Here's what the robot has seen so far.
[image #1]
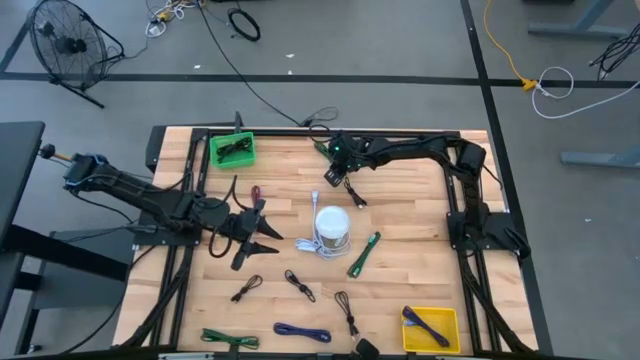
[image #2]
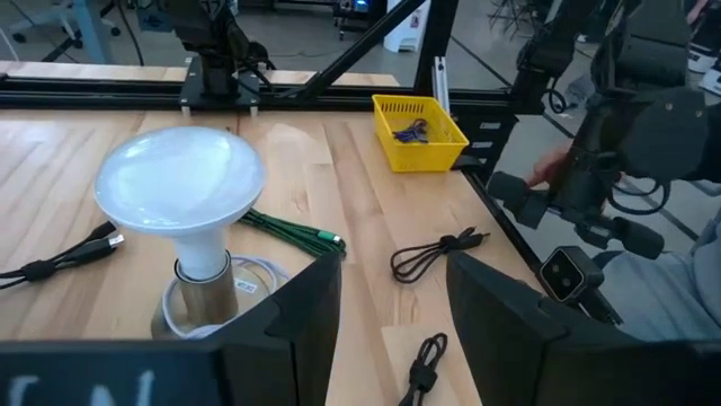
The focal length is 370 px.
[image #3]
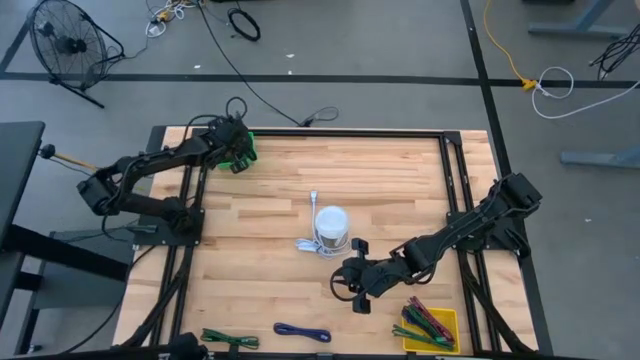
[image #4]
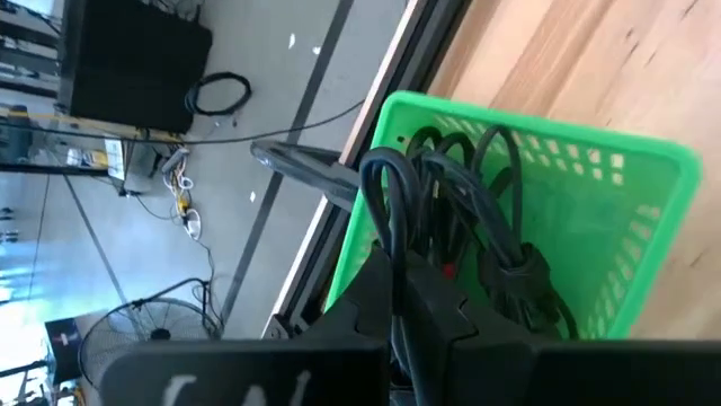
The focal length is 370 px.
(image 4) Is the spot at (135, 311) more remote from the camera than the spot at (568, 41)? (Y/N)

Y.

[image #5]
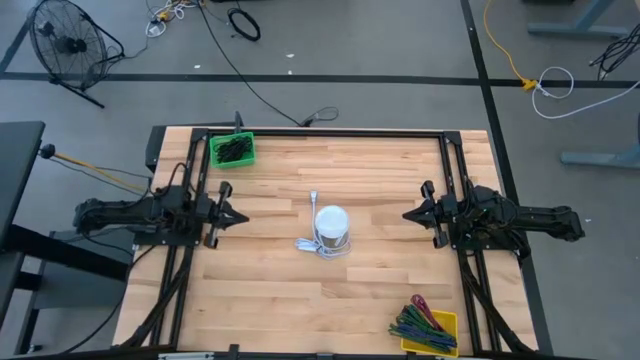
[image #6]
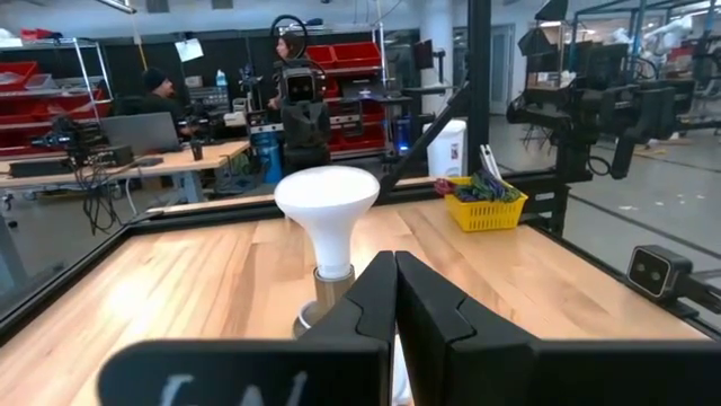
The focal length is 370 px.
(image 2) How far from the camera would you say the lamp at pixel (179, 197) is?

202mm.

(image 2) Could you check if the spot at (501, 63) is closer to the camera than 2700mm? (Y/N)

N.

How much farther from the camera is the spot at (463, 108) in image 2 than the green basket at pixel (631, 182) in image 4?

578mm.

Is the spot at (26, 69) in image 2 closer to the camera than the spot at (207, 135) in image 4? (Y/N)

Y.

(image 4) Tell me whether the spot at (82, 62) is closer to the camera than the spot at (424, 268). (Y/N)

N.

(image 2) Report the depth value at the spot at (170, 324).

292mm.

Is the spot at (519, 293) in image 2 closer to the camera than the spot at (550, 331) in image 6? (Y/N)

Y.

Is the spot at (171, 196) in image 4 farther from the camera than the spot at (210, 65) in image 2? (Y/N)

Y.

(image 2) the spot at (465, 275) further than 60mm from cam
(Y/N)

Y.

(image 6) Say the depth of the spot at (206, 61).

4449mm.

